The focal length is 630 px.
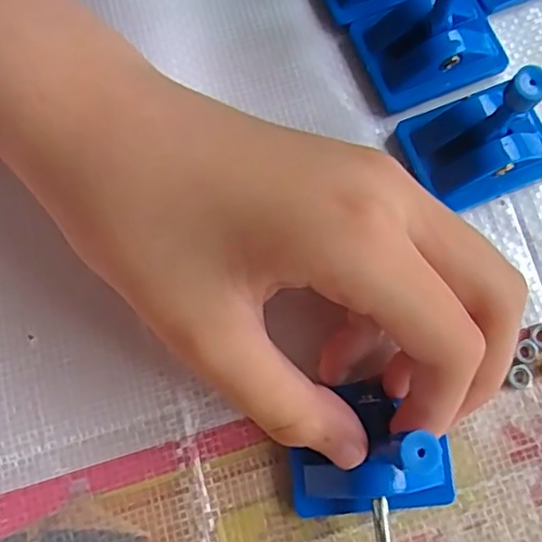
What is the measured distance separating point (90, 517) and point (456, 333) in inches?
4.42

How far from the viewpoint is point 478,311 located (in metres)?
0.151

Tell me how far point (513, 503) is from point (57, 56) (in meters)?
0.169

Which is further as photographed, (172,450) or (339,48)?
(339,48)

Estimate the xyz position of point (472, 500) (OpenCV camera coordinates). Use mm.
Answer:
(57, 65, 178)

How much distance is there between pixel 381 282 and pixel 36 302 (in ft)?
0.349

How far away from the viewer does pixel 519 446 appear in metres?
0.181

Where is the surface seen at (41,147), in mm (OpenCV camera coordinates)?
(-53, -29, 147)

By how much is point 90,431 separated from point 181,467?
28 mm

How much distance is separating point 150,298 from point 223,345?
2.0 cm

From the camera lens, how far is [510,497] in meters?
0.178

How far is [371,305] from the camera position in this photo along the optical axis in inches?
5.34

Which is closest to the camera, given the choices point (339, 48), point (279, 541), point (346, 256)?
point (346, 256)

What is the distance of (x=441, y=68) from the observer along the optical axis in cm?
19.7

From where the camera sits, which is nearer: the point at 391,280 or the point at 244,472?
the point at 391,280

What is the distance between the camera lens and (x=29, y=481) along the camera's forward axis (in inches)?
7.08

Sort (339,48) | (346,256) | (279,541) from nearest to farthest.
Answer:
(346,256) < (279,541) < (339,48)

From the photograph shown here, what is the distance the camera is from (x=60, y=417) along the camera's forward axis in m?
0.182

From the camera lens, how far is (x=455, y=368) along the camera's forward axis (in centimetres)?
14.2

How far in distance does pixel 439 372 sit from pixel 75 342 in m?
0.103

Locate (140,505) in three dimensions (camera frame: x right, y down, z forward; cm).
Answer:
(-3.6, 6.5, 17.8)

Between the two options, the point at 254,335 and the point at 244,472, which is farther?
the point at 244,472

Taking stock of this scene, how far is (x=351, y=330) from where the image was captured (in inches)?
7.11
